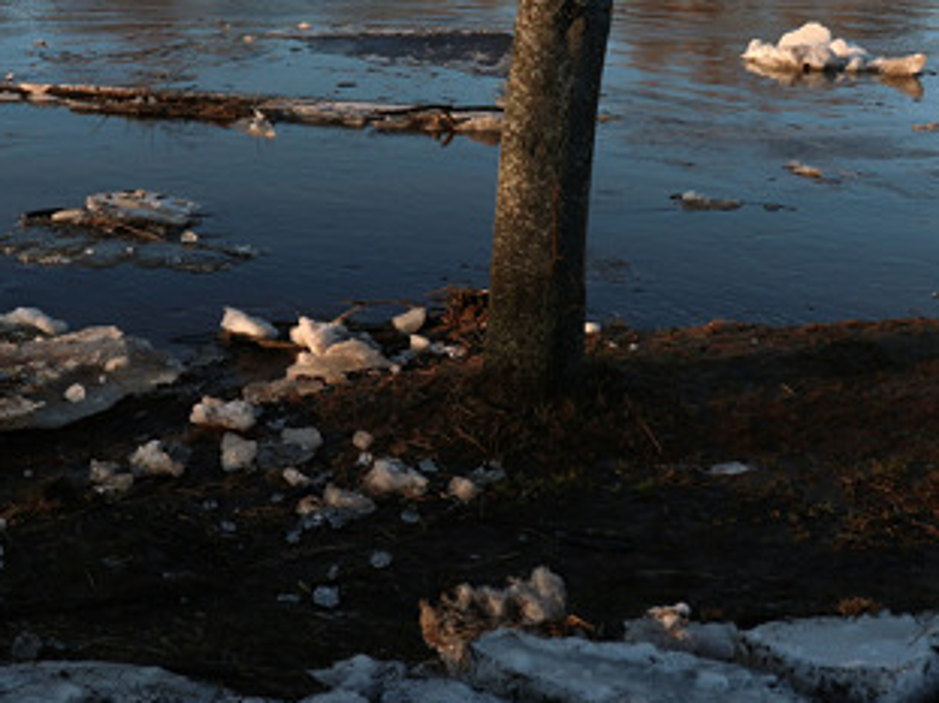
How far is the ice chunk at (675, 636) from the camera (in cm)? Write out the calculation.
Edge pixels: (624, 624), (740, 650)
Real size ~ 33.7 cm
Size in the image = sqrt((740 - 624)**2 + (650 - 624)**2) = 119 px
Focal length ~ 1580 px
Depth = focal length * real size / size in the image = 1580 * 33.7 / 119 = 447.4 cm
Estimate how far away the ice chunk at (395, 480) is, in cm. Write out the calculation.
Edge pixels: (362, 478), (427, 481)
Real size ~ 24.4 cm
Size in the image = sqrt((427 - 362)**2 + (481 - 478)**2) = 65 px
Depth = focal length * real size / size in the image = 1580 * 24.4 / 65 = 593.1 cm
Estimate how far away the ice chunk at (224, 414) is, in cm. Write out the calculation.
Edge pixels: (190, 413), (258, 419)
Real size ~ 29.3 cm
Size in the image = sqrt((258 - 190)**2 + (419 - 413)**2) = 68 px
Depth = focal length * real size / size in the image = 1580 * 29.3 / 68 = 680.8 cm
